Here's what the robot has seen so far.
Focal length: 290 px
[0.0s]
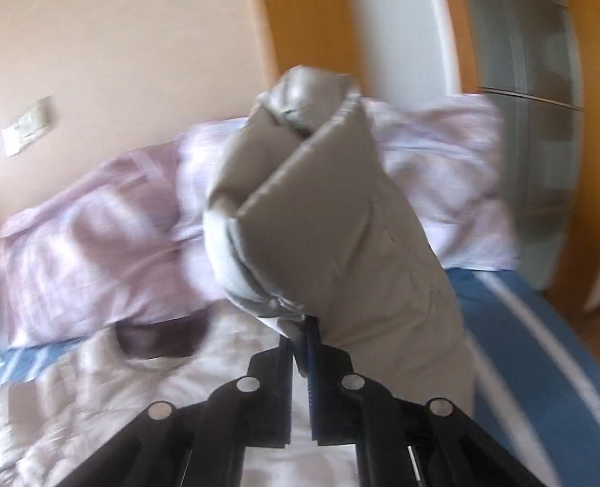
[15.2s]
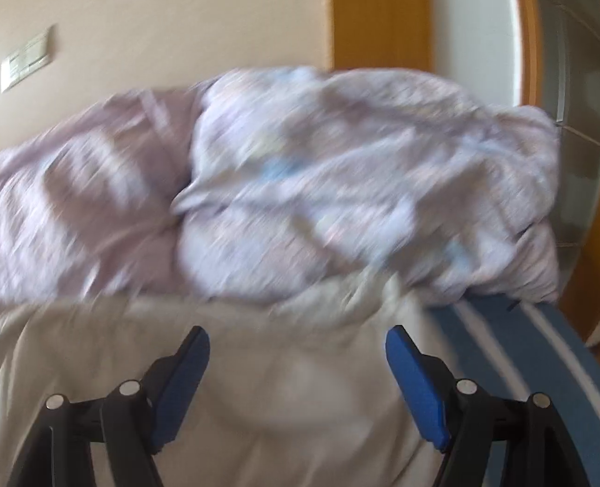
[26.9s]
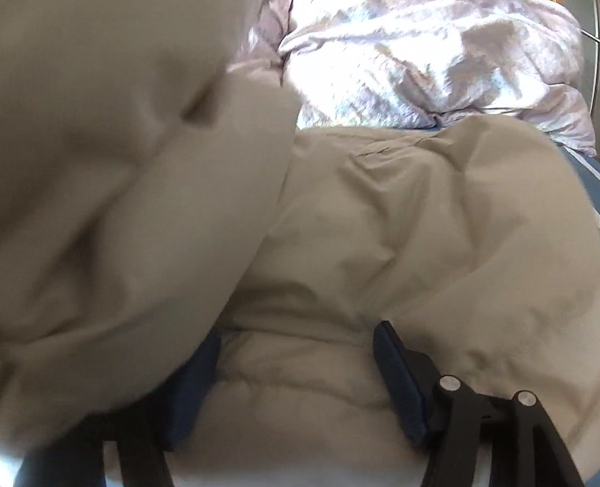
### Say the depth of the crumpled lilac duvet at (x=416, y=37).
30 cm

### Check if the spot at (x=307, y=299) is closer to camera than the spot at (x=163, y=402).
No

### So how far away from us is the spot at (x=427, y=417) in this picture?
6 cm

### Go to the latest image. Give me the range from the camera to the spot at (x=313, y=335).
10 cm

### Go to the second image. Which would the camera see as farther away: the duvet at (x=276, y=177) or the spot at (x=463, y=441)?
The duvet at (x=276, y=177)

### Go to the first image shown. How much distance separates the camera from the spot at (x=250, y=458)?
21 cm

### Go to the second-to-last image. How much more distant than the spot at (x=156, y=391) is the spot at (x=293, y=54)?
28 cm

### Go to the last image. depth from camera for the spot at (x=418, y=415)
6 cm

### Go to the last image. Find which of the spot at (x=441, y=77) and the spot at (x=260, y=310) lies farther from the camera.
The spot at (x=441, y=77)

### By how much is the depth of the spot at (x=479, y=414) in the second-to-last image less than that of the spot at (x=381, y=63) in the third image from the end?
37 cm

